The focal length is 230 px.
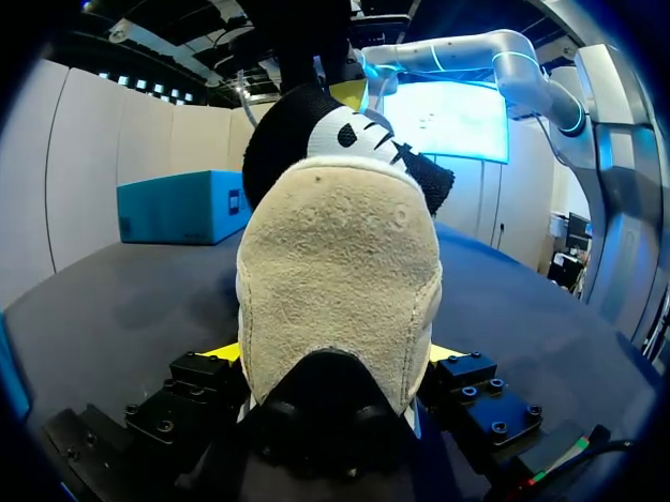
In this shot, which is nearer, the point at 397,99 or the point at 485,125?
the point at 485,125

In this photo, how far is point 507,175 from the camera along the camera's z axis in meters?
1.795

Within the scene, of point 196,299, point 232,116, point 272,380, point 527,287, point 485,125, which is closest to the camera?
point 272,380

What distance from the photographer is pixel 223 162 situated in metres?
2.421

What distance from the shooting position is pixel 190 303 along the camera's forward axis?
0.632ft

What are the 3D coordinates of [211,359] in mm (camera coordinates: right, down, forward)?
(-52, 45, 78)

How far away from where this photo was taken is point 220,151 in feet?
7.632

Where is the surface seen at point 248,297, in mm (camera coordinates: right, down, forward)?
(-30, 16, 73)

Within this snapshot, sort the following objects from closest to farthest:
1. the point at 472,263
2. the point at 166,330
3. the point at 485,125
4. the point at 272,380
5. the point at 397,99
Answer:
1. the point at 272,380
2. the point at 166,330
3. the point at 472,263
4. the point at 485,125
5. the point at 397,99

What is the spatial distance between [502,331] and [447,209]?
2177 millimetres

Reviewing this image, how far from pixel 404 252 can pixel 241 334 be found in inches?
2.56

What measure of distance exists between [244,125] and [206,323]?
9.150ft

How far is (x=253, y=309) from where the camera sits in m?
0.072

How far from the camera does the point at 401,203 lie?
0.227ft

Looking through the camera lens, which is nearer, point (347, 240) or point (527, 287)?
point (347, 240)

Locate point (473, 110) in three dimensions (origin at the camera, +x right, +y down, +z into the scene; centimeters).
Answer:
(101.7, -104.4, 120.4)

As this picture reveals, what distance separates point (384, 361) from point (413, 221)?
0.047 meters

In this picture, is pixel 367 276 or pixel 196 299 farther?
pixel 196 299

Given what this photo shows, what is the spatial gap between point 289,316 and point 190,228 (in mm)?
405

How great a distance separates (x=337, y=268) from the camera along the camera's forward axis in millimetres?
69

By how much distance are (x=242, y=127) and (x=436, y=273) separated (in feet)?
9.514

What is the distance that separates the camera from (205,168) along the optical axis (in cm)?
223.1

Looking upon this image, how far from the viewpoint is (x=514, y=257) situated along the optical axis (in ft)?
6.491
